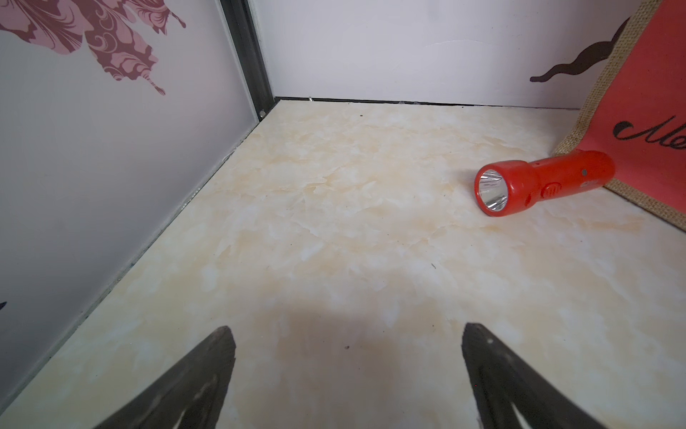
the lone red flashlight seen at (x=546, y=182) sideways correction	Right: 172 millimetres
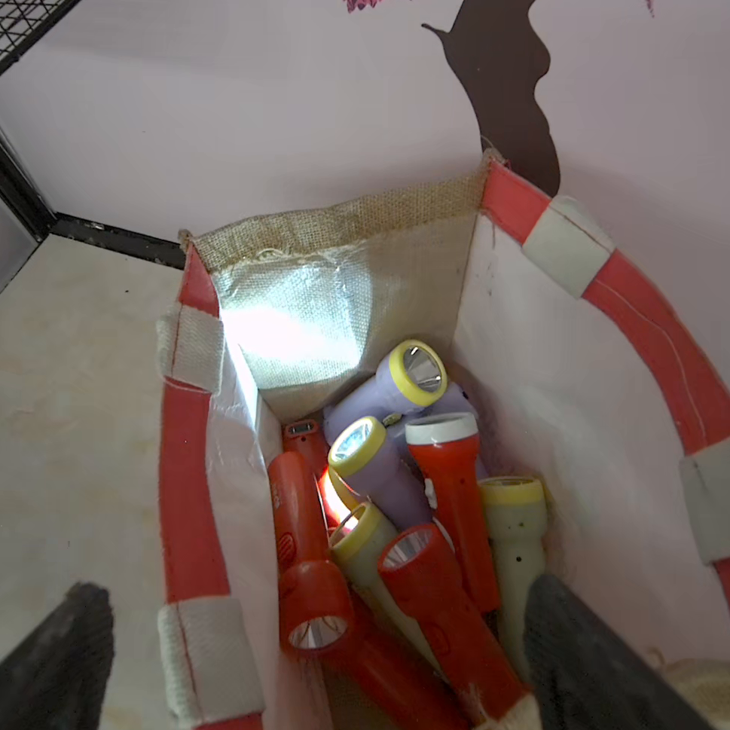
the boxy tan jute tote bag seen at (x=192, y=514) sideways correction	Left: 54 millimetres
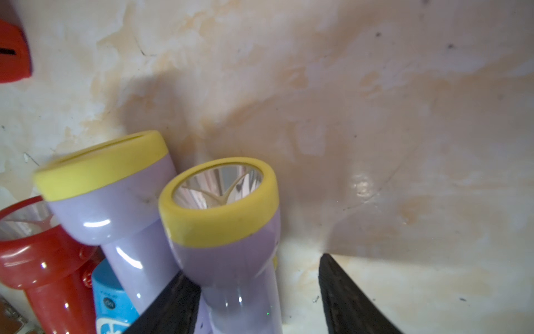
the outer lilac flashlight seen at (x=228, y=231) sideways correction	Left: 11 millimetres
